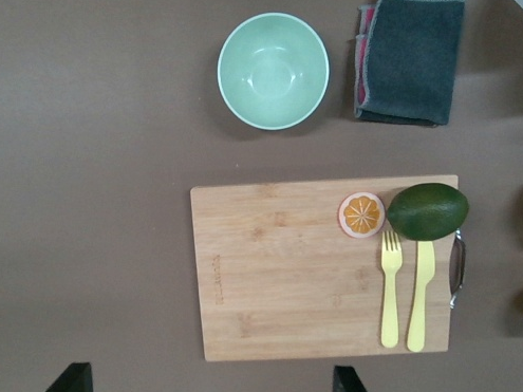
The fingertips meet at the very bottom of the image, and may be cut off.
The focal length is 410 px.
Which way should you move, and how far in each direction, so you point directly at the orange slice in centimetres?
Move 15.9 centimetres to the right and 3.6 centimetres up to align with the orange slice.

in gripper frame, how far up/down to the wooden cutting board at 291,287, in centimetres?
The TCP, moving up or down in the gripper frame to center on the wooden cutting board at 291,287, needs to go 6.2 centimetres down.

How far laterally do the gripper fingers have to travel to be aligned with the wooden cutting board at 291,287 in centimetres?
Best guess: 7.6 centimetres to the right.

